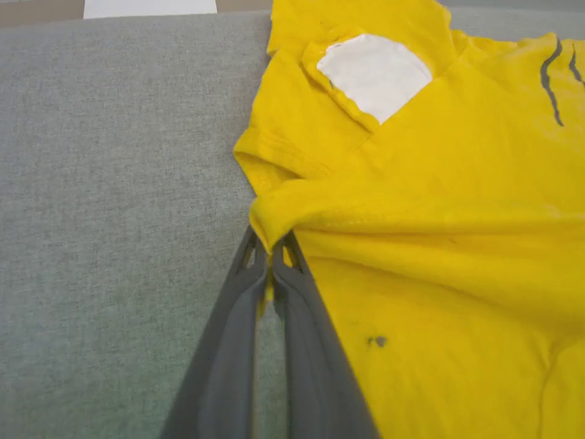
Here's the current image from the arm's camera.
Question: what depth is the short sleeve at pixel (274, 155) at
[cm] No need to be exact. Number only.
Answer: 14

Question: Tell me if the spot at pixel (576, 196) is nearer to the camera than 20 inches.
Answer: Yep.

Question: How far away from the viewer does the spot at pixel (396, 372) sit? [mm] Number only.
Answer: 125

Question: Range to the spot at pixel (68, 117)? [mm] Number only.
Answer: 142

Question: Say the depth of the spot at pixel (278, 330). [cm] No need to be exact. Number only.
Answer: 12

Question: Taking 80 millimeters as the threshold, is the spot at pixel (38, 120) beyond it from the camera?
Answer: Yep.

